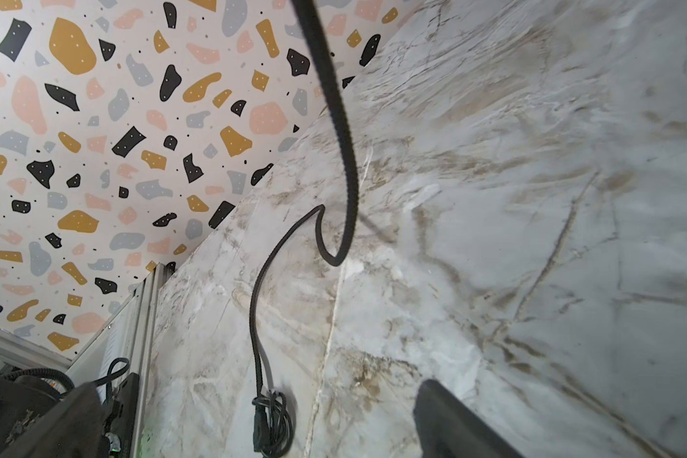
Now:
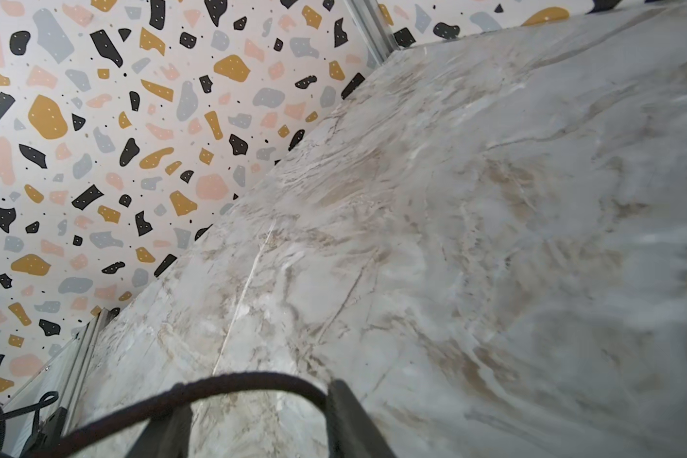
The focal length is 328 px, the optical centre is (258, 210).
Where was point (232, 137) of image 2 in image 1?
[291, 53]
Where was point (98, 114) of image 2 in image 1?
[129, 37]
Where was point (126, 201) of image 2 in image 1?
[171, 144]
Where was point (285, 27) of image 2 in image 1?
out of view
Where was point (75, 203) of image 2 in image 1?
[116, 149]
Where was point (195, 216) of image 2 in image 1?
[250, 156]
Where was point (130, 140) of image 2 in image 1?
[170, 67]
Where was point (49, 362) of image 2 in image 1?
[111, 319]
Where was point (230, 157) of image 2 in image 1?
[288, 78]
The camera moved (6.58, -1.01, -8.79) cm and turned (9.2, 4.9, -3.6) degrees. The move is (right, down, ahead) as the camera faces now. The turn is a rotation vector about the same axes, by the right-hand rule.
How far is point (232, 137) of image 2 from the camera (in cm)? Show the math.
In image 1: (291, 53)
Lens distortion: small, but non-square pixels can throw off triangulation
Depth by eye ≈ 62.5 cm
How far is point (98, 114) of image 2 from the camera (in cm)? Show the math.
In image 1: (129, 37)
Lens distortion: small, but non-square pixels can throw off triangulation
Depth by eye ≈ 56.6 cm
